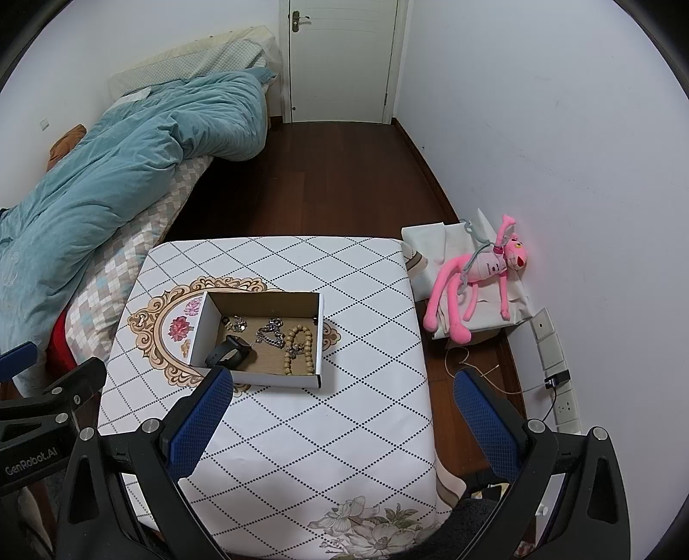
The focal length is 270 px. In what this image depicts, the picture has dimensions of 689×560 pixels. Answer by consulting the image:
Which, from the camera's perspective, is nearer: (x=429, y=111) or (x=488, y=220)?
(x=488, y=220)

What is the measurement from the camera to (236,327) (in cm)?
40.5

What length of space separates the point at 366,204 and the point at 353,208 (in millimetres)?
77

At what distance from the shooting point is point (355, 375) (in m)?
0.379

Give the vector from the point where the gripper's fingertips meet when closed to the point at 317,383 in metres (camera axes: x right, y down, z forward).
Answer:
(-0.035, 0.085, 0.214)

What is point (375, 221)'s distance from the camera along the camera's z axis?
4.055 ft

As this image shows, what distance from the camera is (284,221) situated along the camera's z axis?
1209 millimetres

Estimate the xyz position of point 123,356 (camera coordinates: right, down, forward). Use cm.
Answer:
(-40.3, 11.6, 35.6)

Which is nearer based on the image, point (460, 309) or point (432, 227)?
point (460, 309)

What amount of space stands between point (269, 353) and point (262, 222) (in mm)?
957

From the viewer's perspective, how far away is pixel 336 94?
5.672 ft

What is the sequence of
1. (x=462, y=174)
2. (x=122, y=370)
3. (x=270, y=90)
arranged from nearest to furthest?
(x=122, y=370), (x=462, y=174), (x=270, y=90)

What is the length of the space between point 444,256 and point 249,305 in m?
0.693

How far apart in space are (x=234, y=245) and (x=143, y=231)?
0.283 meters

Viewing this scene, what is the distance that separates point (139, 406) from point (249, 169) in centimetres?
151.1

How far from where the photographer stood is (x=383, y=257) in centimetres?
50.8

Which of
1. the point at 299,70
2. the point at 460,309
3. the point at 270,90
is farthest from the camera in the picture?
the point at 270,90

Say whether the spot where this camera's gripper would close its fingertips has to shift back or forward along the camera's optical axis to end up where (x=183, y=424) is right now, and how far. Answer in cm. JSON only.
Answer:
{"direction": "back", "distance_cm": 6.3}

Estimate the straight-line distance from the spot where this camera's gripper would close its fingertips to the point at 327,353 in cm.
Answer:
27.4

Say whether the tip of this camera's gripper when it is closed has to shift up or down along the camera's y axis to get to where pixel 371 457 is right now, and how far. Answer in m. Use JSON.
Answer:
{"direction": "down", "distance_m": 0.188}

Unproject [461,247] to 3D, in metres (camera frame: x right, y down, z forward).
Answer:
(0.423, -0.163, 0.869)

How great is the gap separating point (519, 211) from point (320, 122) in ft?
6.136

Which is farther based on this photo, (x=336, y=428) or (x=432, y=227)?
(x=432, y=227)

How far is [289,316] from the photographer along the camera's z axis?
16.61 inches

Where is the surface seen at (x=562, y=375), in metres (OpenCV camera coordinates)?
(0.572, 0.216, 0.490)

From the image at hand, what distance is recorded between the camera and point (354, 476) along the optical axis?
0.296m

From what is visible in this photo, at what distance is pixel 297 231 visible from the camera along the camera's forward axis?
1.172 meters
